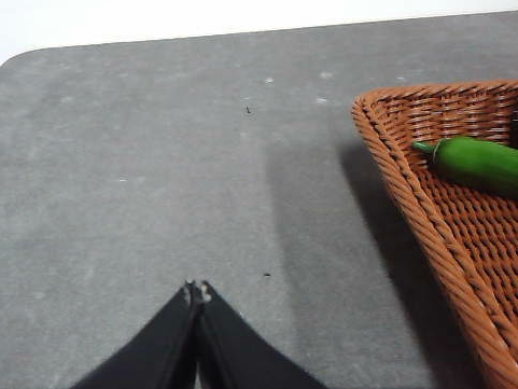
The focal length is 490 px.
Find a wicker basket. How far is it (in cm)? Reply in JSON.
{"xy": [474, 235], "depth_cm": 29.8}
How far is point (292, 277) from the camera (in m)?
0.297
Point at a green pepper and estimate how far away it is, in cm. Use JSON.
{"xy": [491, 166], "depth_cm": 31.5}
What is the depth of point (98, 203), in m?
0.382
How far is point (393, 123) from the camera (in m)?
0.355
